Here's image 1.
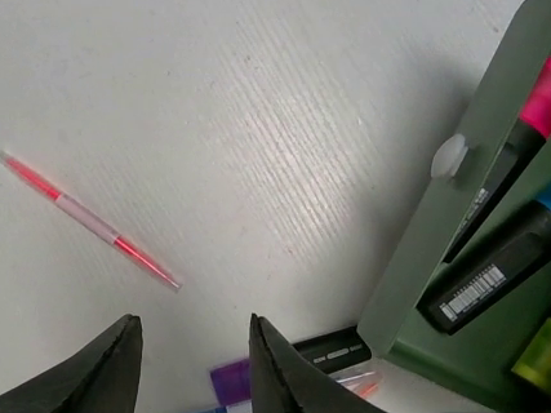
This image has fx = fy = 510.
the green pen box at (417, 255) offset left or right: right: 4 inches
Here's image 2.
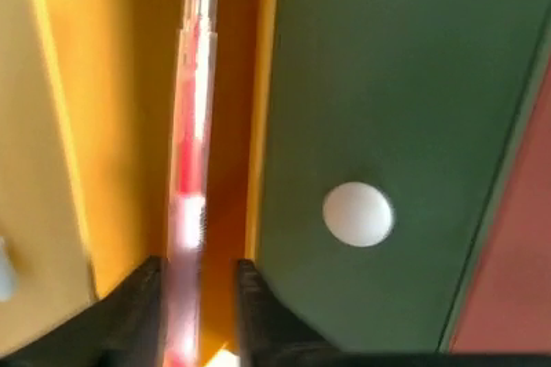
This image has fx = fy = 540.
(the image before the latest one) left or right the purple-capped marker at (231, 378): right
